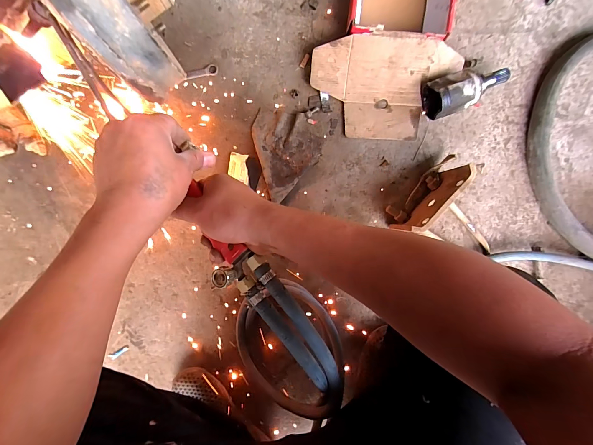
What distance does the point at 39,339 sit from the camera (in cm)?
20.6

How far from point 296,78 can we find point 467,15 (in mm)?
374

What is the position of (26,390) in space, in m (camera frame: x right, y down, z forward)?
(-0.188, 0.117, 0.198)

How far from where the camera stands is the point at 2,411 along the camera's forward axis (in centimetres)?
18.9

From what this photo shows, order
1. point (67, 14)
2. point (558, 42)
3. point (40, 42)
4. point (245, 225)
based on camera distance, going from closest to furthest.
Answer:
point (245, 225), point (67, 14), point (40, 42), point (558, 42)

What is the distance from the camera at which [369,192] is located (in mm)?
606

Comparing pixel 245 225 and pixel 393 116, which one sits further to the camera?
pixel 393 116

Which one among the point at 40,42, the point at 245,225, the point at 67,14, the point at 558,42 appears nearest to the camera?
the point at 245,225

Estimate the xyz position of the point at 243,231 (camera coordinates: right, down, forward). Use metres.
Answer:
(-0.053, 0.009, 0.281)

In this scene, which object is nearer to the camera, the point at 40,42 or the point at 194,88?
the point at 40,42

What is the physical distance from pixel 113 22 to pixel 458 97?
56.1cm

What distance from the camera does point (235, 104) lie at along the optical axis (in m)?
0.602

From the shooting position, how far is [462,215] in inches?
23.30

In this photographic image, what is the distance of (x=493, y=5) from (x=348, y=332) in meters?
0.744

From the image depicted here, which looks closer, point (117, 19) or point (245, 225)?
point (245, 225)

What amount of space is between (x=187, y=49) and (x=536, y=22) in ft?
2.380

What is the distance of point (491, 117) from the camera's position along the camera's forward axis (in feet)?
1.954

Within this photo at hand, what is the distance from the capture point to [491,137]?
1.963 feet

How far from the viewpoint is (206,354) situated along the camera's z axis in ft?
2.015

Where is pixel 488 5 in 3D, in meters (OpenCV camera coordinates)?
(0.395, -0.448, 0.587)

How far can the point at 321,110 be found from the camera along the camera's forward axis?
600 millimetres

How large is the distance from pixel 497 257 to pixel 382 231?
1.685ft

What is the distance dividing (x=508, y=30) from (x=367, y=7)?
29.8cm
